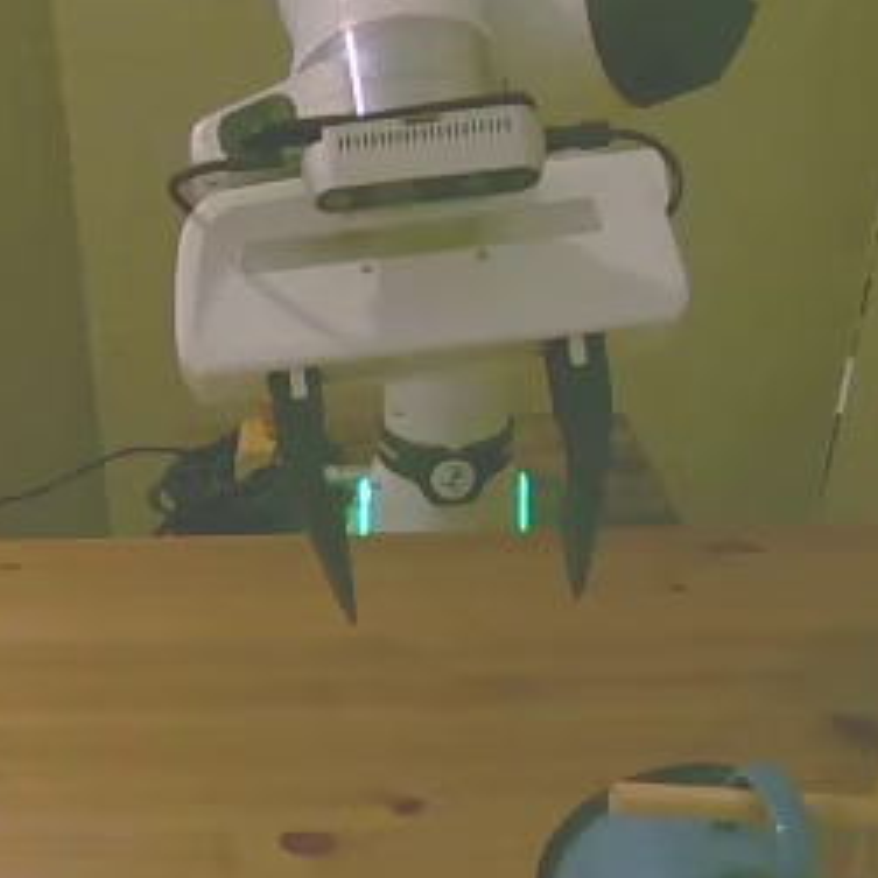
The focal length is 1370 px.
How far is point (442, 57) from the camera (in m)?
0.530
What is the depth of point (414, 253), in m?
0.538
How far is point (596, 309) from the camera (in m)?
0.531
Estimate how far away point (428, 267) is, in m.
0.537
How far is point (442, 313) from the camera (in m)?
0.532
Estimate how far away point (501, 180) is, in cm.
54.3
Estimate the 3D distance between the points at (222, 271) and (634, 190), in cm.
16.5
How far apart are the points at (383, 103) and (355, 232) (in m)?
0.049
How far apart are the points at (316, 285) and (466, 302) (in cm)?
5.9
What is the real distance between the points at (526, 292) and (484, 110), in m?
0.074
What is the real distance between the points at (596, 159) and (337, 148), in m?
0.102
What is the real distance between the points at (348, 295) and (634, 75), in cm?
17.8
